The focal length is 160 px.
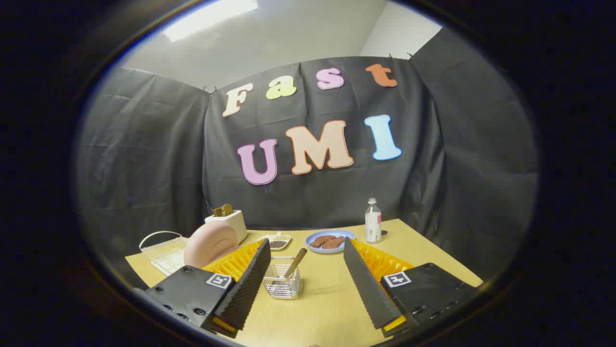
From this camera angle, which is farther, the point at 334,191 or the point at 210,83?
the point at 210,83

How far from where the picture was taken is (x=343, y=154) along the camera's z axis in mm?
884

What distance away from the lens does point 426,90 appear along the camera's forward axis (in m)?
0.677

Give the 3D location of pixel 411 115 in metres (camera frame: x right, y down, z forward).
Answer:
(0.599, -0.442, 0.740)

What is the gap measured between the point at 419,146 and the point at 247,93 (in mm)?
1332

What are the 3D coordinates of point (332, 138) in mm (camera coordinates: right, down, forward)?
(119, -278, 898)

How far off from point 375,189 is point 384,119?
0.484 metres

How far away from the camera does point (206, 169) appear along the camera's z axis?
1.043m

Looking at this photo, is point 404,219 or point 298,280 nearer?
point 298,280

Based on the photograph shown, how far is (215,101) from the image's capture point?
1051mm

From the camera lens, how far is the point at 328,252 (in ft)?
1.634

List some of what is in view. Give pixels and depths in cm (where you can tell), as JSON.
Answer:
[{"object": "big light wooden table", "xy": [327, 308]}, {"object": "white wire dish rack", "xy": [164, 251]}, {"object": "white cap", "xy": [372, 201], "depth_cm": 54.1}, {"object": "small wire basket", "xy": [282, 278]}, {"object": "wooden-handled spoon", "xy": [294, 264]}, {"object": "round pink plate", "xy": [211, 243]}]

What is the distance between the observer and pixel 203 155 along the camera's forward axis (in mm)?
1048

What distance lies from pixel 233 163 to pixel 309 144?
1.869 ft

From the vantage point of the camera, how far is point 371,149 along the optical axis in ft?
2.766

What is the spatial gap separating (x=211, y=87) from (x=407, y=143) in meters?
1.829

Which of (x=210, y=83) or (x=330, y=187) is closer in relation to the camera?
(x=330, y=187)

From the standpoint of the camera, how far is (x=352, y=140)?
87.5 centimetres
